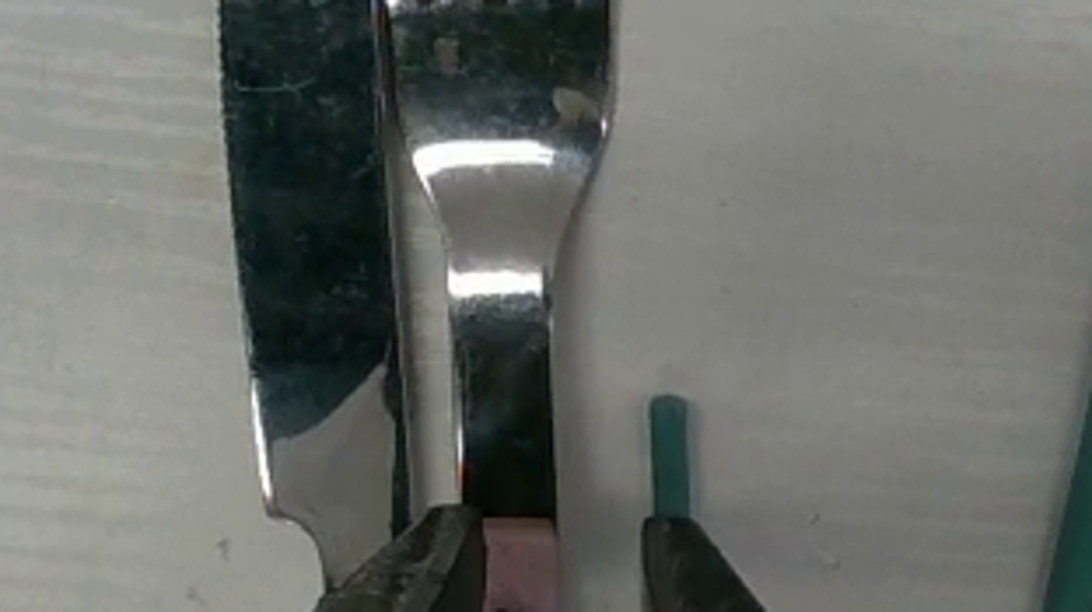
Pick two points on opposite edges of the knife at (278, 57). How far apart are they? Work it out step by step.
Real size: about 1.7 cm
Edge pixels: (222, 61), (376, 51)
Apparent size = sqrt((376 - 222)^2 + (61 - 51)^2) = 154 px
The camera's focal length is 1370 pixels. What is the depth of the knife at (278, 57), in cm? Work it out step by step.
Depth = focal length * real size / apparent size = 1370 * 1.7 / 154 = 15.1 cm
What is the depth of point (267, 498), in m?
0.163
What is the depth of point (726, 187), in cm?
15.0
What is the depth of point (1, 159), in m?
0.152
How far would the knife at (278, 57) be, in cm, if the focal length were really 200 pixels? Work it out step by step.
Depth = focal length * real size / apparent size = 200 * 1.7 / 154 = 2.2 cm
